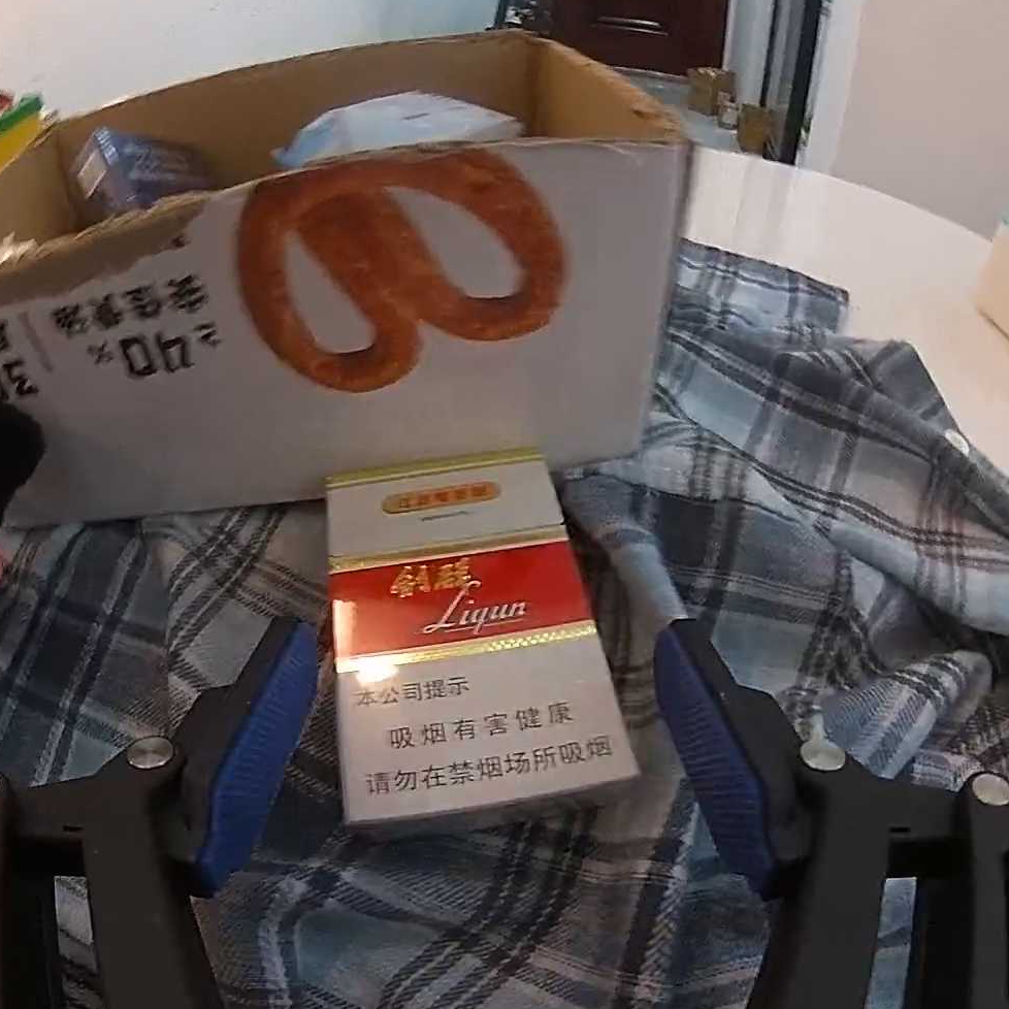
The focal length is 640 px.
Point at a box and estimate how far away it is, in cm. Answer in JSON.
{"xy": [479, 708], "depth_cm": 11.6}
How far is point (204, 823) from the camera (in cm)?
6.4
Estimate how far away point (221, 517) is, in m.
0.171
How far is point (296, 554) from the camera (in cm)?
16.7
